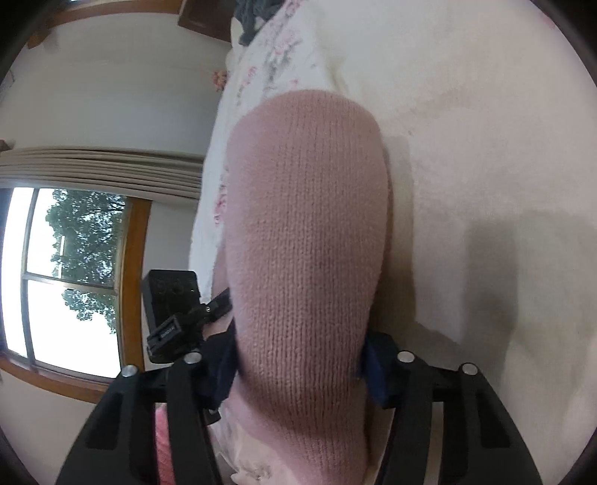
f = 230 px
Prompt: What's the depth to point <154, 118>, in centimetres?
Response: Roughly 113.1 centimeters.

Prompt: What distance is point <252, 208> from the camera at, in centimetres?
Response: Roughly 9.2 centimeters.

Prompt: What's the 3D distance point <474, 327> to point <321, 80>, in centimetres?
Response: Roughly 27.8 centimeters.

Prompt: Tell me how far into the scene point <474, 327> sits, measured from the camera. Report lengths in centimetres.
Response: Roughly 7.3 centimeters.

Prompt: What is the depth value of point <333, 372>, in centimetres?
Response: Roughly 8.5 centimeters.

